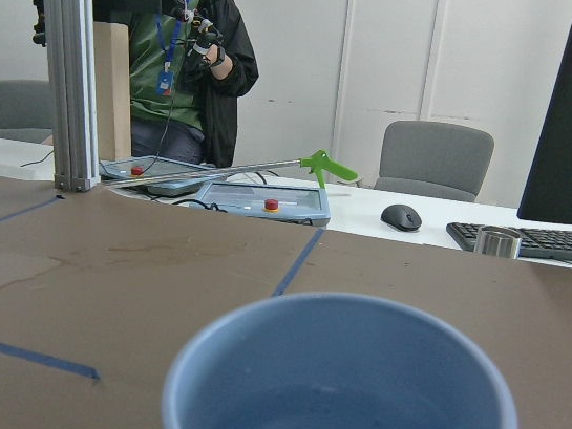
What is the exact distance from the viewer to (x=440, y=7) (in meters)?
2.29

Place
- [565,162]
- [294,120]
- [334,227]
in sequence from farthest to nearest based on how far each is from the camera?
[294,120] → [334,227] → [565,162]

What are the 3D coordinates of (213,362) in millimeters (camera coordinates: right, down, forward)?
(-28, 57, 187)

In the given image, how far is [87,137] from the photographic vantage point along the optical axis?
0.74m

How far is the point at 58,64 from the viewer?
27.74 inches

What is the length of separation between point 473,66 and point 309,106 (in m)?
0.82

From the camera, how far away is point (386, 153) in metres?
2.04

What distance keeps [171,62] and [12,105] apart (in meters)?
1.21

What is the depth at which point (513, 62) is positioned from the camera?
2.28 m

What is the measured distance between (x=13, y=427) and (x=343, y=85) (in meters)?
2.37

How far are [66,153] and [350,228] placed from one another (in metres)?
0.56

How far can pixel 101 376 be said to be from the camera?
35.2cm

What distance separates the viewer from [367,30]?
7.834 ft

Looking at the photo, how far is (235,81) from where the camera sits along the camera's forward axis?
5.833ft

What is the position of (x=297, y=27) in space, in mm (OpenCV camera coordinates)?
(58, -947, 2460)

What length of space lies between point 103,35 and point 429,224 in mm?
1023

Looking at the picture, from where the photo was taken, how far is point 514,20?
7.332 ft

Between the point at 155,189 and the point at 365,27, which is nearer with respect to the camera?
the point at 155,189

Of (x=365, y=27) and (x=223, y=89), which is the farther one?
(x=365, y=27)

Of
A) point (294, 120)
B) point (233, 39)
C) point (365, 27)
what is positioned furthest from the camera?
point (294, 120)

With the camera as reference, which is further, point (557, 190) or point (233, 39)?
point (233, 39)

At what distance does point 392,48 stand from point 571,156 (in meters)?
1.88

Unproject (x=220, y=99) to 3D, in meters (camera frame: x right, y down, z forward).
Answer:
(-0.242, -0.429, 1.799)
